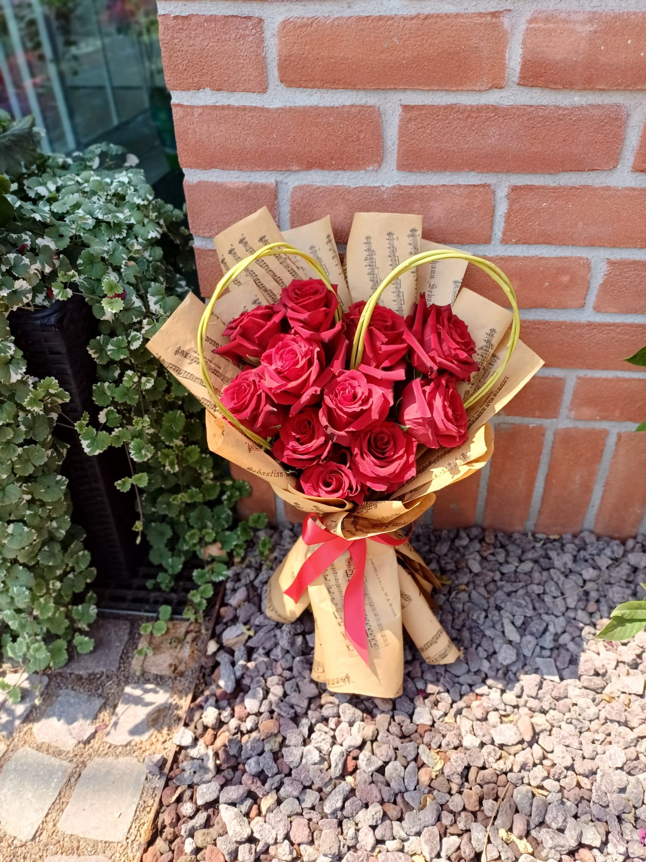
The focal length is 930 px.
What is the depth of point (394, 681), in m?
1.03
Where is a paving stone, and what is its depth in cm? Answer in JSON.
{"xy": [104, 799], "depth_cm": 98.6}
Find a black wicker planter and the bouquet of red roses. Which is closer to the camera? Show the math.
Black wicker planter: pixel (82, 472), depth ≈ 110.7 cm
Bouquet of red roses: pixel (352, 413), depth ≈ 86.0 cm
Comparison: 86.0 < 110.7
Answer: bouquet of red roses
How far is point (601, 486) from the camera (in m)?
1.17
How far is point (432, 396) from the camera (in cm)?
88.1
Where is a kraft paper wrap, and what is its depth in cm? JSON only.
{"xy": [344, 518], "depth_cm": 93.1}
